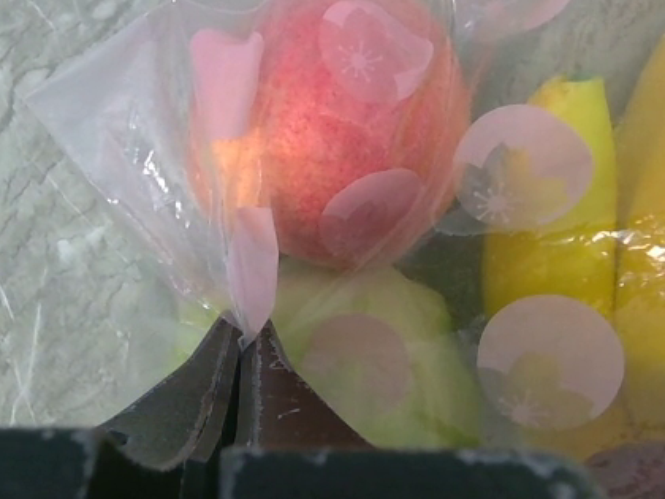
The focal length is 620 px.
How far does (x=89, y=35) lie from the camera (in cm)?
21.5

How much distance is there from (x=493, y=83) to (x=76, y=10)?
14.6cm

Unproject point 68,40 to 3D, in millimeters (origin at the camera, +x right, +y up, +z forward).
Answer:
(-95, 76, 216)

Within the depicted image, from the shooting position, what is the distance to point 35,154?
0.227 metres

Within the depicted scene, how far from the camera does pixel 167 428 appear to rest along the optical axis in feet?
0.257

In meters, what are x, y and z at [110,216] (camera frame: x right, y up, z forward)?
(-0.085, 0.013, 0.230)

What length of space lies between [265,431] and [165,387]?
0.024 metres

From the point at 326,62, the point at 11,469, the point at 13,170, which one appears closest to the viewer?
the point at 11,469

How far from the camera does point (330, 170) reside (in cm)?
16.1

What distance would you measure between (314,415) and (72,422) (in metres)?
0.206

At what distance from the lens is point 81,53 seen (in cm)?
21.6

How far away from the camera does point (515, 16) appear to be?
19.8 cm

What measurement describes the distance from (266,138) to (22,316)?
15.2 cm

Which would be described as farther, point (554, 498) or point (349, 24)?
point (349, 24)

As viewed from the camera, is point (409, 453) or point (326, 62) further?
point (326, 62)

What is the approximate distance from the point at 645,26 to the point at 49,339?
0.239 metres

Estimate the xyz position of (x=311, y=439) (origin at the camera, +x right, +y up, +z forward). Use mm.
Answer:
(-3, -24, 77)

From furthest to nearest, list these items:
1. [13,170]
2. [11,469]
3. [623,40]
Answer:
[13,170] → [623,40] → [11,469]

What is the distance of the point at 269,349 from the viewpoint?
0.116 m

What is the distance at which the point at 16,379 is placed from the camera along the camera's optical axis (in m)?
0.252

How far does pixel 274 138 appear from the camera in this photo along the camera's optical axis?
157mm

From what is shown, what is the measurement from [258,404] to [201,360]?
2.3 centimetres

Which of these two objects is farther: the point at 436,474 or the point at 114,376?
the point at 114,376
